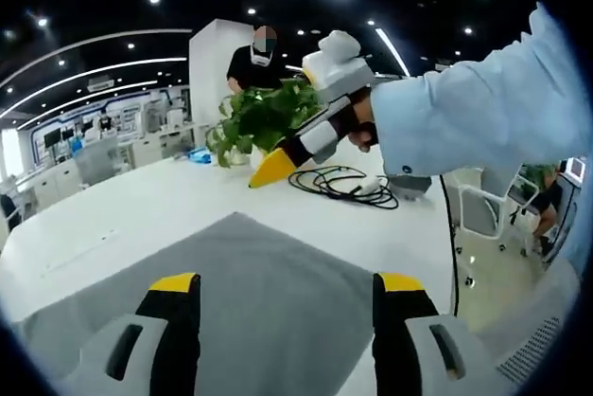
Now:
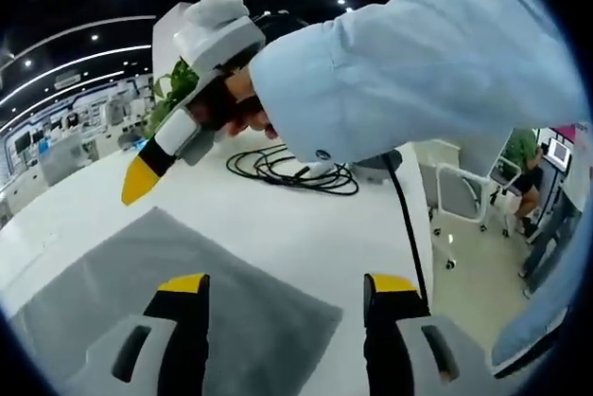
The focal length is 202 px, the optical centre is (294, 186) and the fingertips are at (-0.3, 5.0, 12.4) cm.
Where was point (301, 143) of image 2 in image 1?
[394, 160]
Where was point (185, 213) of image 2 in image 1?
[265, 218]
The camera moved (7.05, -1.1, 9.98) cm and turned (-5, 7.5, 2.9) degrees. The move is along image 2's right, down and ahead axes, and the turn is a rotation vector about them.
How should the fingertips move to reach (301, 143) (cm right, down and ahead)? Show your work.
Match in image 1: (394, 160)
Lens distortion: too large to triangulate
Depth ≈ 14.4 cm
Right of the camera = (x − centre x) × depth / focal length = (301 − 294) × 14.4 / 202 = 0.5 cm
Down from the camera = (y − centre y) × depth / focal length = (143 − 186) × 14.4 / 202 = -3.1 cm
Offset = (right, down, depth) − fingertips = (0.5, -3.1, 14.4) − (-0.3, 5.0, 12.4) = (0.8, -8.1, 2.0) cm
Between the fingers? no
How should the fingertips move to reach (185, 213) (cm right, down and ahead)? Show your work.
Match in image 1: (265, 218)
Lens distortion: too large to triangulate
Depth ≈ 30.1 cm
Right of the camera ≈ -18.3 cm
Down from the camera ≈ 4.6 cm
Offset = (right, down, depth) − fingertips = (-18.3, 4.6, 30.1) − (-0.3, 5.0, 12.4) = (-18.0, -0.4, 17.7) cm
Between the fingers? no
